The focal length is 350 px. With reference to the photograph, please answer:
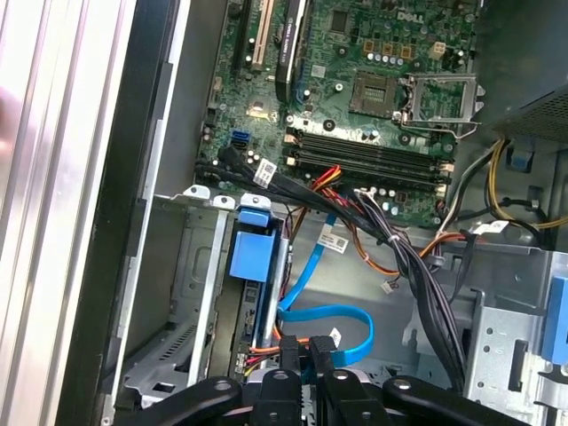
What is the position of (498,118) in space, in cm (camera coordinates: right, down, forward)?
(18.1, -8.2, 29.1)

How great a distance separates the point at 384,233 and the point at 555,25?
0.185m

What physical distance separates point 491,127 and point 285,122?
186 millimetres

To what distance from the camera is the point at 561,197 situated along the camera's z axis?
346mm

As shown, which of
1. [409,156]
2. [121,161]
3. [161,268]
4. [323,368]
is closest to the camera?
[323,368]

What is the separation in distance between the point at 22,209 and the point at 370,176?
0.355 m

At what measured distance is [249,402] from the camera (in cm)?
10.6

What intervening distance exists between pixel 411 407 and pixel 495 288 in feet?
0.576

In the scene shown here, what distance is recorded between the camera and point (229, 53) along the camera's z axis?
0.348 meters

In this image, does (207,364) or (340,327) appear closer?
(207,364)

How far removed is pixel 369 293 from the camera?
0.356m

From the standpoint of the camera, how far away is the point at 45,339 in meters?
0.360

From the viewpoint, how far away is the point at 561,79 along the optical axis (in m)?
0.225

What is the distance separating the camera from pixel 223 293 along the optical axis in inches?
8.10

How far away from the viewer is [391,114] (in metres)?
0.342

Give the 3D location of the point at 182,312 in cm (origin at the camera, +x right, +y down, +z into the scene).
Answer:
(-10.0, 9.7, 35.3)

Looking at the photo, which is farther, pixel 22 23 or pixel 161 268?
pixel 22 23

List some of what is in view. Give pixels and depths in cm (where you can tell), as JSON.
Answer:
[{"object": "cage", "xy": [191, 294], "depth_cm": 35.5}, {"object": "flat blue cable", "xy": [333, 314]}]
